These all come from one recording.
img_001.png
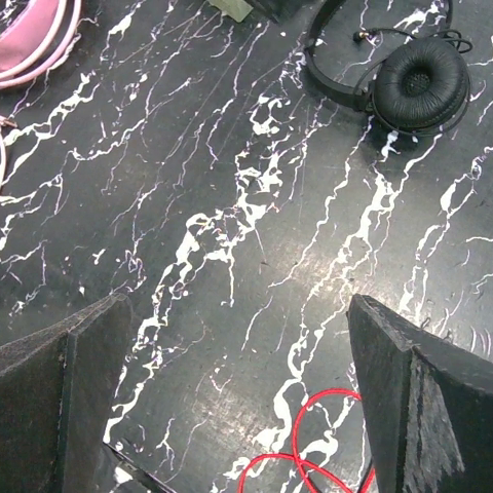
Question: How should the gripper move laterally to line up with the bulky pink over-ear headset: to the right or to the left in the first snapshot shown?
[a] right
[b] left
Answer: b

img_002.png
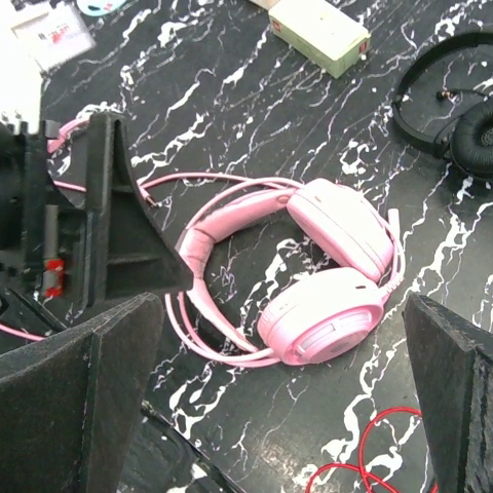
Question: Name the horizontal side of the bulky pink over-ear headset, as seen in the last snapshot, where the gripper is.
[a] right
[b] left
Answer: b

